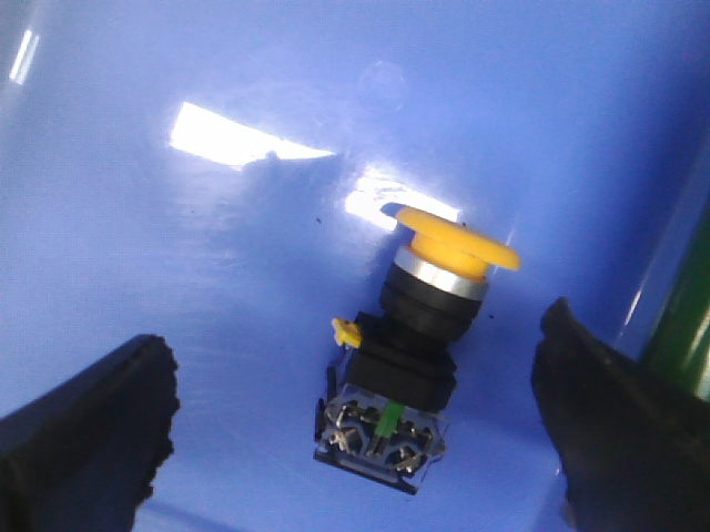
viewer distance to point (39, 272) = 17.7 centimetres
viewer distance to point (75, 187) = 17.5 centimetres
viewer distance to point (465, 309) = 16.0 centimetres
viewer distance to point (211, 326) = 18.3 centimetres
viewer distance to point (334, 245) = 18.4 centimetres
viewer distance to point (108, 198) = 17.6 centimetres
